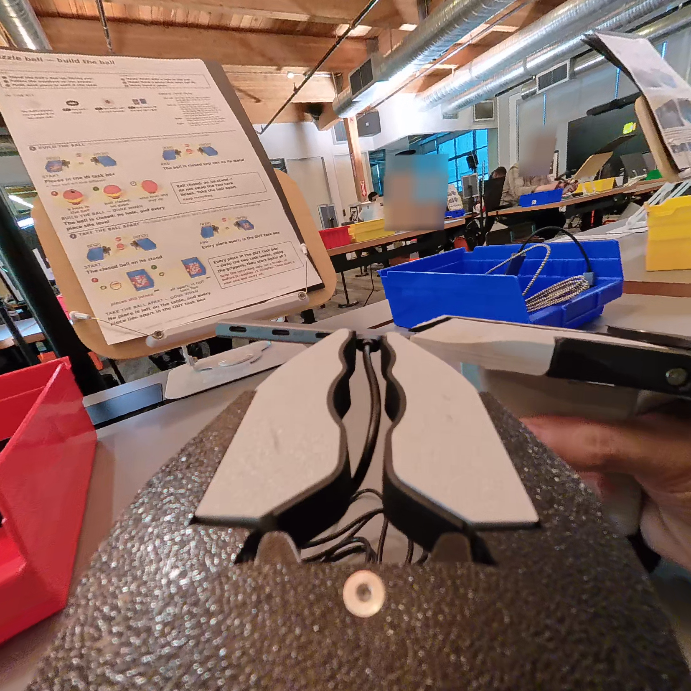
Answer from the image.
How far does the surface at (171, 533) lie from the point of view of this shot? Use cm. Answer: Around 6.1 cm
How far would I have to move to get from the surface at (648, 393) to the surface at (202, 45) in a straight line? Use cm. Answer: Around 621.8 cm
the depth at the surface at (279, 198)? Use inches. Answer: Around 21.6 in
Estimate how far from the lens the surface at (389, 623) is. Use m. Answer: Around 0.044 m
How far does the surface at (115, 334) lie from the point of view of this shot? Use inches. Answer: Around 16.0 in
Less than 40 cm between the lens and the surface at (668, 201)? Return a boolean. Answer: False
